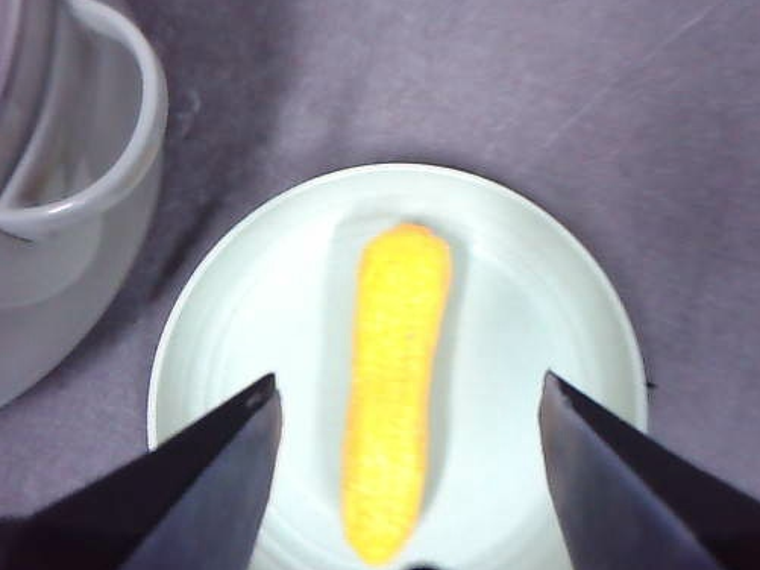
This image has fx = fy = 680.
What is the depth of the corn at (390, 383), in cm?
26.8
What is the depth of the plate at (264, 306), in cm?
27.6
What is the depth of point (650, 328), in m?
0.31
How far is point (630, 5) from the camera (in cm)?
34.7
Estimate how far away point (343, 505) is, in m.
0.27
